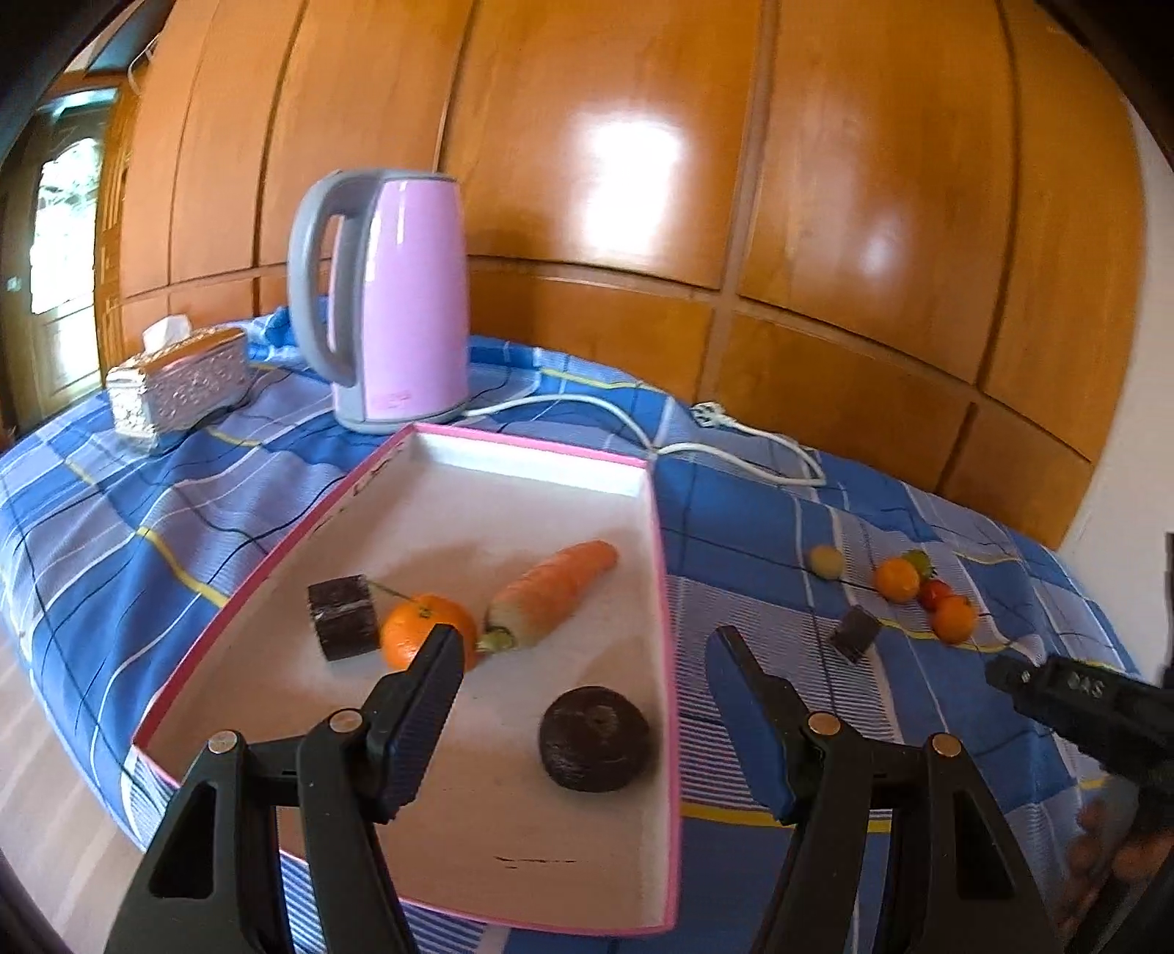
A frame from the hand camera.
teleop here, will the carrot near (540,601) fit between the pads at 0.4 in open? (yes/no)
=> no
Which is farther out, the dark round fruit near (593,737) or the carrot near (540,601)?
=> My answer is the carrot.
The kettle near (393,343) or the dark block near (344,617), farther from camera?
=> The kettle, I'd say.
